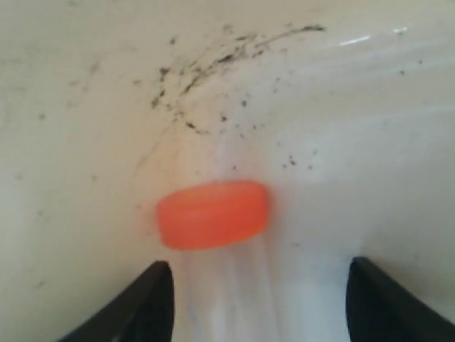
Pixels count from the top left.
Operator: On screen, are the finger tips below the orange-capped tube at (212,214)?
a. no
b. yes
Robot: b.
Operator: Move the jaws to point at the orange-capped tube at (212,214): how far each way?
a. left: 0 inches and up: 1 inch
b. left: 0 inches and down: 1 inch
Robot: a.
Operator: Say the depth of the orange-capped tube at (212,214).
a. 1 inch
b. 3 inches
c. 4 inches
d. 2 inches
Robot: c.
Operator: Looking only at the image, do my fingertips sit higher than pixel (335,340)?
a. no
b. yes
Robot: b.
